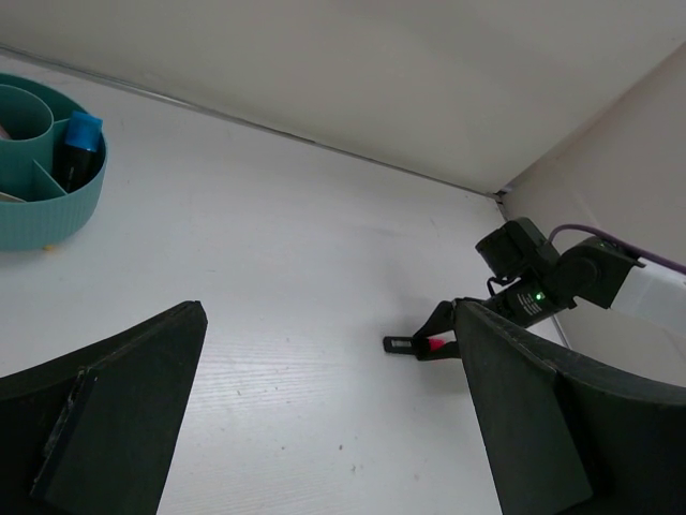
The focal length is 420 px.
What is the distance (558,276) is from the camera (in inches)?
17.95

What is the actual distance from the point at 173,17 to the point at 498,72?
508 millimetres

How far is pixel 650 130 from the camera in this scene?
80.5 centimetres

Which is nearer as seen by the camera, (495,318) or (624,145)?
(495,318)

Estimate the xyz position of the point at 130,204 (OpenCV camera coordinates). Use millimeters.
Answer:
(-252, -69, 486)

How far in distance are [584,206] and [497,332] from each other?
3.094ft

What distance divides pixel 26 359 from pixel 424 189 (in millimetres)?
707

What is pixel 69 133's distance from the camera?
38.8 cm

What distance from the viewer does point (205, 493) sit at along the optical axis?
0.38m

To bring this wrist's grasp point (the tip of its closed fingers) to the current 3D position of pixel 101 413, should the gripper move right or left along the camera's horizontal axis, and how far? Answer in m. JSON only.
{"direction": "left", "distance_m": 0.046}

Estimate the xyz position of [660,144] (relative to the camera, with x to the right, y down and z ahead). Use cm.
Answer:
(59.8, -22.7, 78.8)

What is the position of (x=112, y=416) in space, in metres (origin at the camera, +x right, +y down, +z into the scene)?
(-0.052, 0.034, 0.092)

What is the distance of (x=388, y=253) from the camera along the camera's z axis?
690 millimetres

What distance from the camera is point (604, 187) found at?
877 millimetres

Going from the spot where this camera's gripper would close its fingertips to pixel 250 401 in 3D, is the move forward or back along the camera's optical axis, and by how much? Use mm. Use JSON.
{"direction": "forward", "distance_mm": 295}

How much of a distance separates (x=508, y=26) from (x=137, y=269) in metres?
0.62

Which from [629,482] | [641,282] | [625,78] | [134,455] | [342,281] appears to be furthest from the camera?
[625,78]

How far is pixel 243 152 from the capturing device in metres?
0.63

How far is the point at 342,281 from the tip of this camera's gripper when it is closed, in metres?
0.46

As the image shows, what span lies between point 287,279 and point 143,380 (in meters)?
0.45

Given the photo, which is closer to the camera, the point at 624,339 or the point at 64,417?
the point at 64,417

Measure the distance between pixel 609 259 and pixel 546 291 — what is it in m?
0.07

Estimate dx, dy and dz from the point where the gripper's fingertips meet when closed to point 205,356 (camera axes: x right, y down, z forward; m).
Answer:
(-0.143, 0.082, 0.293)

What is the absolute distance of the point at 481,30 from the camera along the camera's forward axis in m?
0.62

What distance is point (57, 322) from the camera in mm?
385

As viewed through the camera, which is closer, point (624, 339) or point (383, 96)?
point (383, 96)

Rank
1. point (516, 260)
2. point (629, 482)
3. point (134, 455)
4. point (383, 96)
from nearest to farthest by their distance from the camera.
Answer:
point (629, 482) < point (134, 455) < point (516, 260) < point (383, 96)
